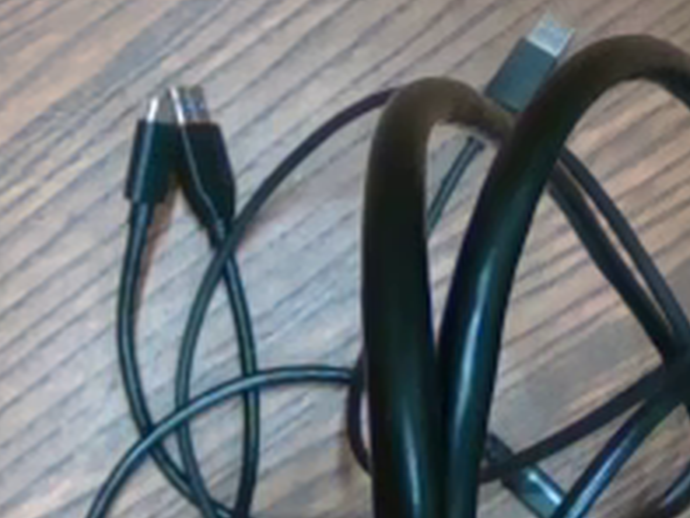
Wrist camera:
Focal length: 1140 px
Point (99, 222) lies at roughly 34.7 cm from the camera.
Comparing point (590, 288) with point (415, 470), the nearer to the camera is point (415, 470).
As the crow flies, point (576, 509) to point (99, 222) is 16.6 cm.
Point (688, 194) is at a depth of 36.0 cm.
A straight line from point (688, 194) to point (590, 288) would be 4.6 cm long.
